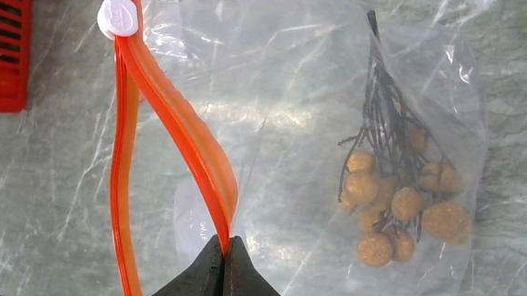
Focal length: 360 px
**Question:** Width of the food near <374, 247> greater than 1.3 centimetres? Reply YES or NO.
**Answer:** YES

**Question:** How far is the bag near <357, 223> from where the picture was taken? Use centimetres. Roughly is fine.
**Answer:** around 34 centimetres

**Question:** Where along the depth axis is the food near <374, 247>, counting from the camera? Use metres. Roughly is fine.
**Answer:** around 0.33 metres

